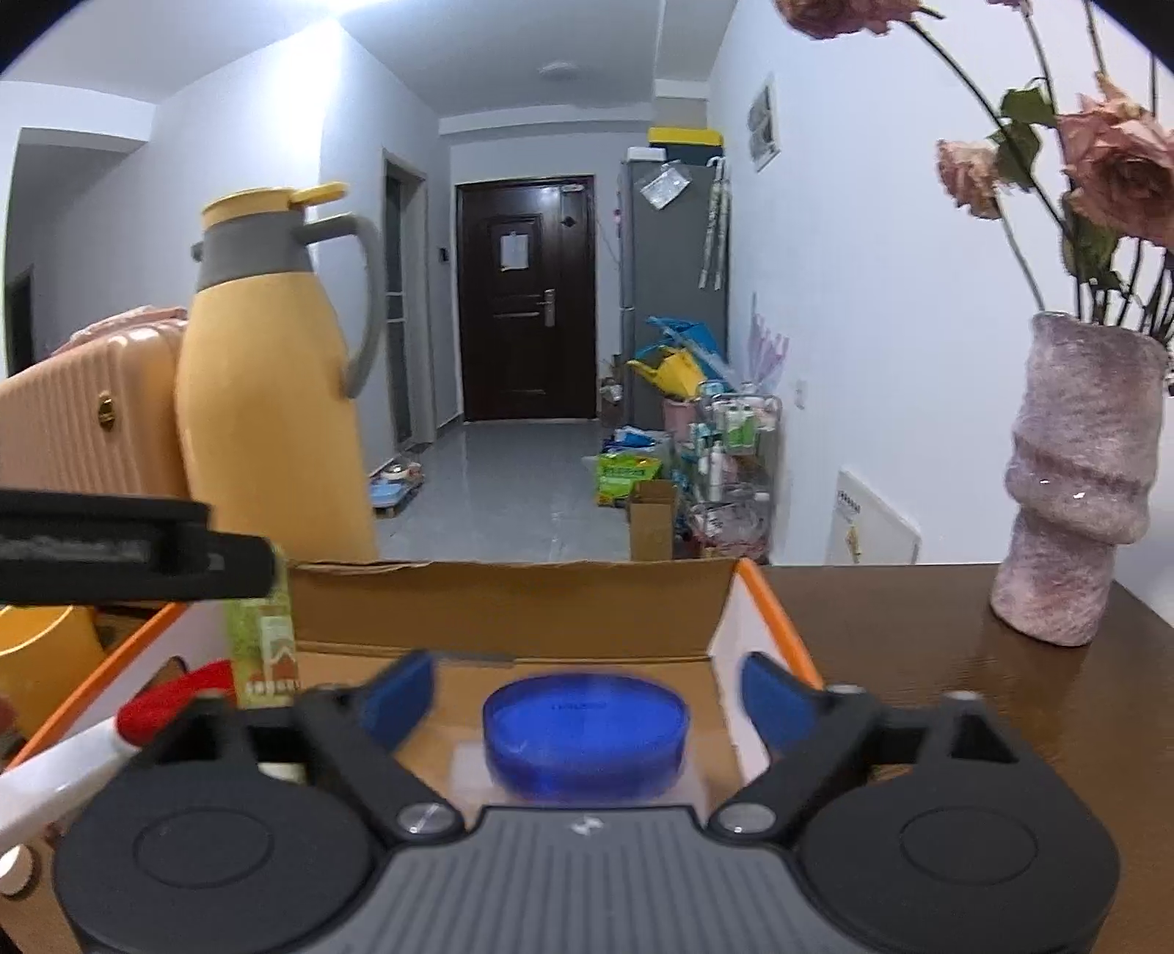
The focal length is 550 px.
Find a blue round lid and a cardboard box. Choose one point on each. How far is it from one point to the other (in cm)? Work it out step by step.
Blue round lid: pixel (564, 737), depth ≈ 12.2 cm
Cardboard box: pixel (654, 498), depth ≈ 206.6 cm
Difference across the image ≈ 30.3 cm
Depth difference = 206.6 - 12.2 = 194.4 cm
Distance = sqrt(difference across the image^2 + depth difference^2) = sqrt(30.3^2 + 194.4^2) = 196.7 cm
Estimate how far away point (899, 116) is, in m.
0.726
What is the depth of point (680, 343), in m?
2.395
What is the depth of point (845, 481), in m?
1.243
